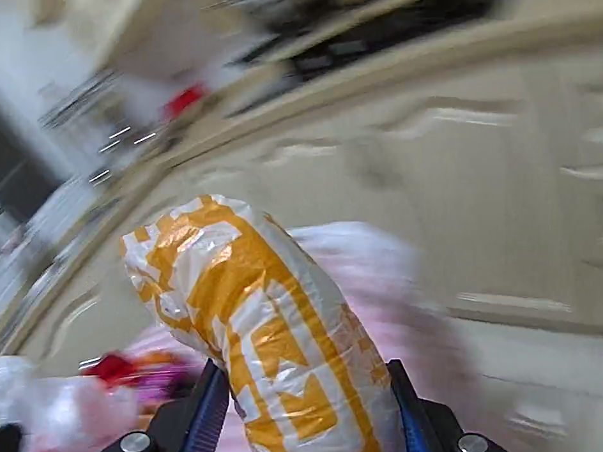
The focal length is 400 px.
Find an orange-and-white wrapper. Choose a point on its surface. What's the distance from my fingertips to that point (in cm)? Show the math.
Where the fingertips would meet: at (309, 380), depth ≈ 12.9 cm
Orange-and-white wrapper: at (297, 382), depth ≈ 9.3 cm
Ahead = object depth − fingertip depth = 9.3 − 12.9 = -3.6 cm
Right of the fingertips ≈ -0.3 cm
Down from the fingertips ≈ -1.0 cm
Distance = √(ahead² + right² + down²) = √((-3.6)² + (-0.3)² + (-1.0)²) = 3.7 cm
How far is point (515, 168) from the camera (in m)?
0.608
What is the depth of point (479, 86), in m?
0.523
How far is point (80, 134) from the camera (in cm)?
159.9
